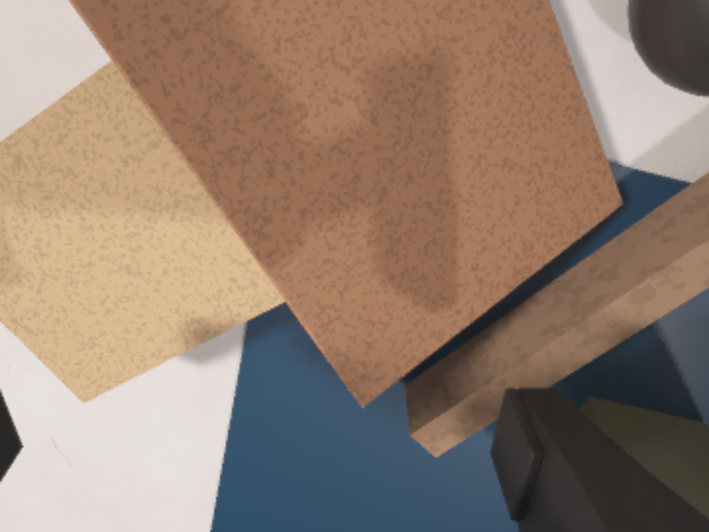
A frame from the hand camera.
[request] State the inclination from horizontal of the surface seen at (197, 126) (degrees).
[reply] ~25°
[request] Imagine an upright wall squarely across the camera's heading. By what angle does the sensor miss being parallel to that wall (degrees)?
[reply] ~64°
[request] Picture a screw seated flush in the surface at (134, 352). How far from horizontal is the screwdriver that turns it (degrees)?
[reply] ~90°
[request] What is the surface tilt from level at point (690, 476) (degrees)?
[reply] ~90°
